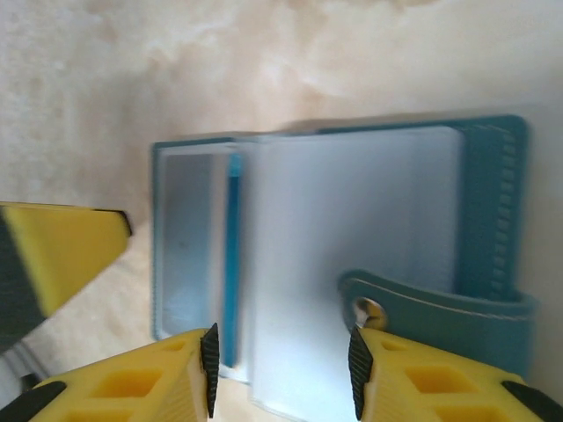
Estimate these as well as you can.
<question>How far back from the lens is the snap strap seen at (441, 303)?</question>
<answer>80 millimetres</answer>
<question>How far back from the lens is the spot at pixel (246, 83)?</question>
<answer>140 millimetres</answer>
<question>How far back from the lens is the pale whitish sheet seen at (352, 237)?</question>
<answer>103 millimetres</answer>
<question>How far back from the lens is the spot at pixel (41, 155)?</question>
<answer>306 millimetres</answer>
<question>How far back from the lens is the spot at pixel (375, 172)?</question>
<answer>99 millimetres</answer>
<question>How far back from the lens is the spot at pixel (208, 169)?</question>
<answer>143 millimetres</answer>
